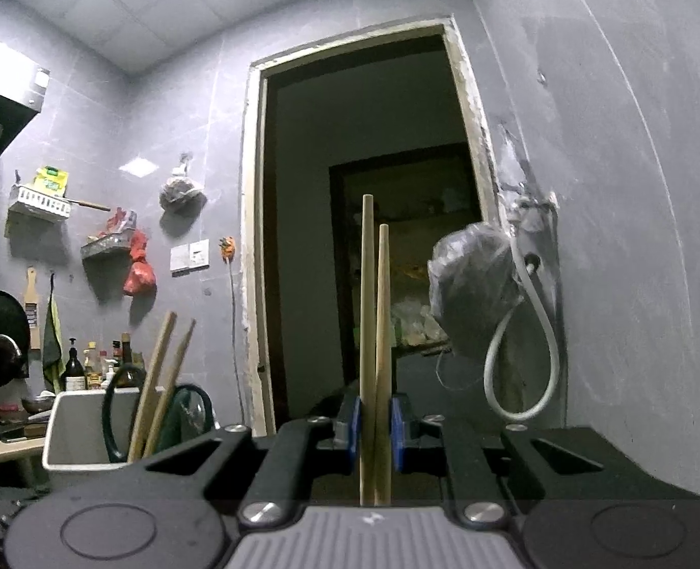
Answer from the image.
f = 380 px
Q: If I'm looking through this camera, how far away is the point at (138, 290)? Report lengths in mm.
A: around 1211 mm
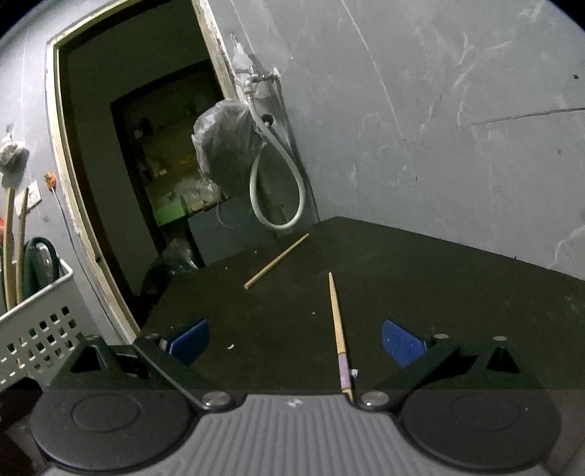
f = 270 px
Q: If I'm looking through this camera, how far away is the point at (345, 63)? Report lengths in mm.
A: around 372 mm
